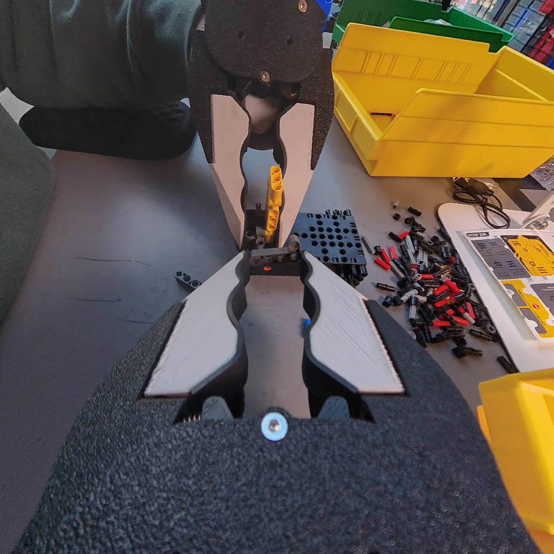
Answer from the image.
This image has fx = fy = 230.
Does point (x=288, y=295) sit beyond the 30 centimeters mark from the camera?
no
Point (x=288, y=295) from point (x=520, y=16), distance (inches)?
237.4 inches
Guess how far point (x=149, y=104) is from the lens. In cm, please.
26.2 centimeters
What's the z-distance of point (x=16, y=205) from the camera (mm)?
187 millimeters
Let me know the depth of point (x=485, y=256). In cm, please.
24.7 centimeters
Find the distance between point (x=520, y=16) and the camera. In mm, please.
3349 millimeters
